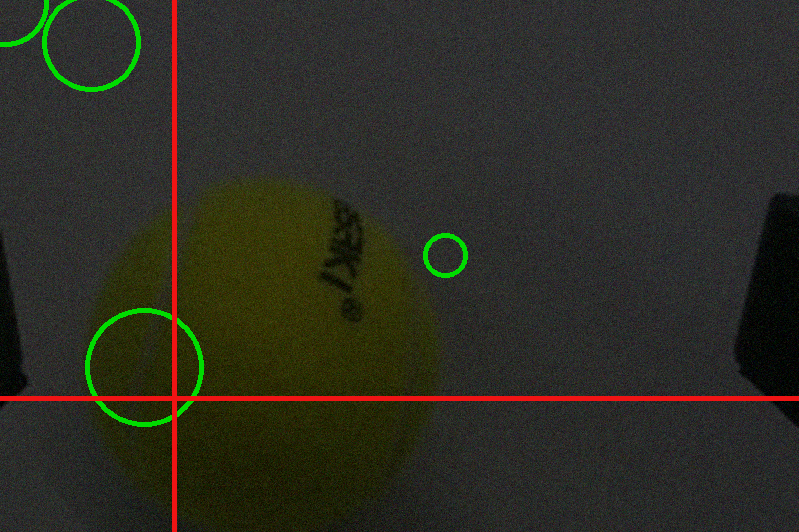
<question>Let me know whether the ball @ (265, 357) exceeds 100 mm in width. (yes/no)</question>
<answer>No.</answer>
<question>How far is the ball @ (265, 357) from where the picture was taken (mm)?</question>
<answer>Roughly 111 mm from the viewpoint.</answer>
